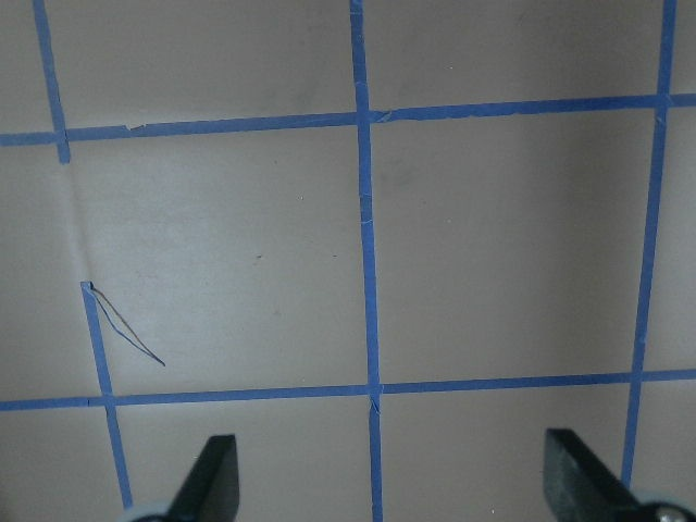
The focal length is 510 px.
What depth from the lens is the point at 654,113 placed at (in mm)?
404

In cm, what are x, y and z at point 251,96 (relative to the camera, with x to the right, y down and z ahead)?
(-7.9, -13.2, 40.4)

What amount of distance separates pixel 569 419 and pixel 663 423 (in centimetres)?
9.0

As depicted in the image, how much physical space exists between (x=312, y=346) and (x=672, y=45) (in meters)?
0.382

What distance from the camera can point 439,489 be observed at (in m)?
0.491

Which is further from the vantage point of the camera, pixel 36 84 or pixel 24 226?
pixel 24 226

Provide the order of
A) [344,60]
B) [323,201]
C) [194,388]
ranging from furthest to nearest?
1. [194,388]
2. [323,201]
3. [344,60]

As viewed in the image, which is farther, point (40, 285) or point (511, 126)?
point (40, 285)

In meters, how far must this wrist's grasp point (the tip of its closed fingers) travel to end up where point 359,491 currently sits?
0.372

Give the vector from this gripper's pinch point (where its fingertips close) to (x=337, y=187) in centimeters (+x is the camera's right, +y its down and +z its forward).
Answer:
(-2.2, -11.9, 26.1)

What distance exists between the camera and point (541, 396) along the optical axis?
0.466 m

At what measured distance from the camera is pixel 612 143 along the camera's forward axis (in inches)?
16.15

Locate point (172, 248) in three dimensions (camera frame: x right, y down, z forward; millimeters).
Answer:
(-153, -11, 435)

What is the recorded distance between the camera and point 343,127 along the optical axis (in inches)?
16.11

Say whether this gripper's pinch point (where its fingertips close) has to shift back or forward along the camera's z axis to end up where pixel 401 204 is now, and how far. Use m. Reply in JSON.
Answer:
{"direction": "forward", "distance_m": 0.264}

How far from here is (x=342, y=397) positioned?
0.468 metres

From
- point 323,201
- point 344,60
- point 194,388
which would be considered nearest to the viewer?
point 344,60

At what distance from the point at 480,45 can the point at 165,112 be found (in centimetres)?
25.5

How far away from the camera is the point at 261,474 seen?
0.489 metres

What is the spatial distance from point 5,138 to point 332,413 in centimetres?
36.5

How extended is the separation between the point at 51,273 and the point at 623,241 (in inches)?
19.46

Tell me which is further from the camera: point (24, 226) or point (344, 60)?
point (24, 226)

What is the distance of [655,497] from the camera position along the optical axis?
0.492 meters

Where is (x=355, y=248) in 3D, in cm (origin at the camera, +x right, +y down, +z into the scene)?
(0.4, -1.1, 43.3)

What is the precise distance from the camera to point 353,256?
43.5cm

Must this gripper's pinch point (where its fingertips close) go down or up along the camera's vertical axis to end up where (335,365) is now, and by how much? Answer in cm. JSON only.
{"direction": "down", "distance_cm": 3.8}

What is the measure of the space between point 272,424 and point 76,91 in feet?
1.089
